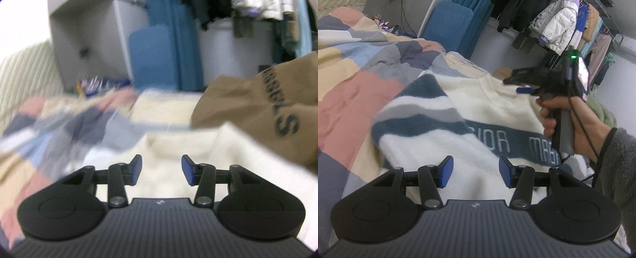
Input: depth of the quilt at x=49, y=129
[inches] Number only.
Output: 18.6
Input: From the camera's point of view, which is nearer: the blue cushion at x=151, y=57 or the brown hoodie at x=258, y=111?
Output: brown hoodie
Input: Please tell me whether the point at x=256, y=51 or the point at x=234, y=11 is farther from the camera.
Output: point at x=256, y=51
Input: What distance separates the blue cushion at x=151, y=57 from the quilt at x=49, y=129 in inches? Number only.
Output: 41.3
